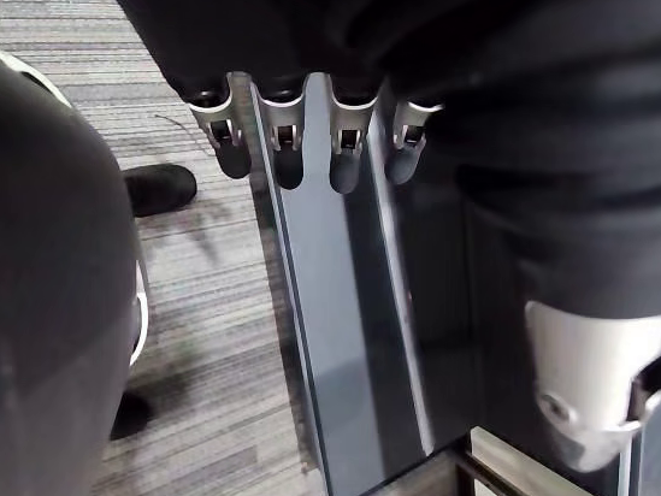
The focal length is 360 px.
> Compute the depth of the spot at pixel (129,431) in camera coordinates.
Relative to the camera, the spot at pixel (129,431) sits at a depth of 54.1 centimetres.
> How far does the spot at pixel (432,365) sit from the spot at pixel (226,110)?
The 3D distance between the spot at pixel (226,110) and the spot at pixel (432,365) comes to 58.9 centimetres.
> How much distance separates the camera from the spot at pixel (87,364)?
Relative to the camera, the spot at pixel (87,364) sits at a depth of 13.1 centimetres.
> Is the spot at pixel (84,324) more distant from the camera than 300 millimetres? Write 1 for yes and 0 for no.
0
